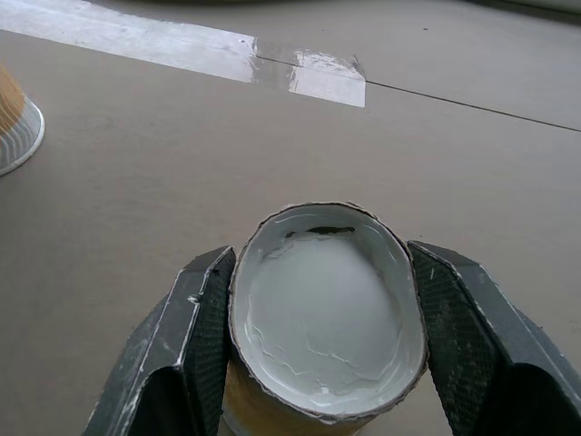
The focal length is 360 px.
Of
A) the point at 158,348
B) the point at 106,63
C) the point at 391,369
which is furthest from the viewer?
the point at 106,63

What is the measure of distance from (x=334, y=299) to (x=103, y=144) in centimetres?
16.6

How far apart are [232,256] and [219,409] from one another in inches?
1.55

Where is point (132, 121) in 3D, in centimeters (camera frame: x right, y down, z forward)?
(-9.1, -5.8, 21.0)

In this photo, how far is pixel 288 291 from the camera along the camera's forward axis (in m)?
0.094

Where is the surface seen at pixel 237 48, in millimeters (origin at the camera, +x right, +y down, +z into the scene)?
(-37, -131, 274)

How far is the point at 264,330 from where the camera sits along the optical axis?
0.087 metres

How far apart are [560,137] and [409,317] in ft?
0.787

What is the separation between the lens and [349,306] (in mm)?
94

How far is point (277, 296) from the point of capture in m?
0.093

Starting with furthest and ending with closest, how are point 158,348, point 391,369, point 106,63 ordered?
1. point 106,63
2. point 391,369
3. point 158,348

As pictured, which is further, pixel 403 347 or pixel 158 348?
pixel 403 347

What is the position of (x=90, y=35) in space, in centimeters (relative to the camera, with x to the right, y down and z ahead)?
(-14.8, -13.8, 26.6)

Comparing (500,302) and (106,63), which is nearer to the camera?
(500,302)

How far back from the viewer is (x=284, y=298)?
93 mm

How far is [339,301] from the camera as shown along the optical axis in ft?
0.309

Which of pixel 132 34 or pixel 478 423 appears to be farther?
pixel 132 34

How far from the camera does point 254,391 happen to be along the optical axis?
0.271 feet

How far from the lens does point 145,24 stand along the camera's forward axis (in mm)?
283

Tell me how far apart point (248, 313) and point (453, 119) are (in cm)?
22.4

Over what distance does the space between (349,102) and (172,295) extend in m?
0.211

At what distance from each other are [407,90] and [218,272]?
9.16 inches

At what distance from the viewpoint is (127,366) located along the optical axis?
2.39 inches
